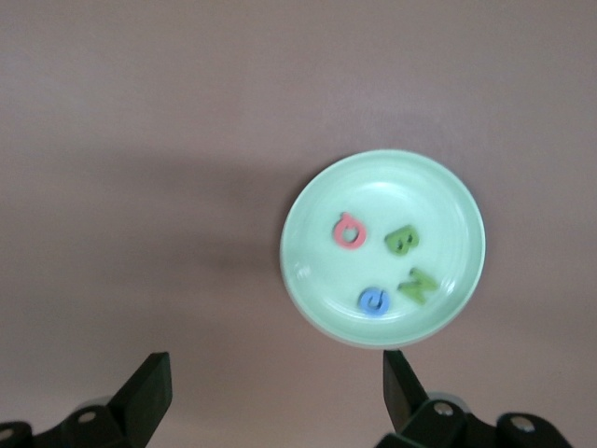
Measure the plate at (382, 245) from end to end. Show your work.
Actual span ≈ 20.2 cm
Endpoints: (280, 248), (484, 248)
Span in pixels = 484 − 280 = 204 px
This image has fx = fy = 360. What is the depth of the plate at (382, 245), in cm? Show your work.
Depth = focal length × actual span ÷ span in pixels = 360 × 20.2 ÷ 204 = 35.6 cm
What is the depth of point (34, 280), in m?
0.405
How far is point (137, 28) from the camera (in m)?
0.347
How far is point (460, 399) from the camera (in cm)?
40.7
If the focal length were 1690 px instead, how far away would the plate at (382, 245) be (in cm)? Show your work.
Depth = focal length × actual span ÷ span in pixels = 1690 × 20.2 ÷ 204 = 167.3 cm
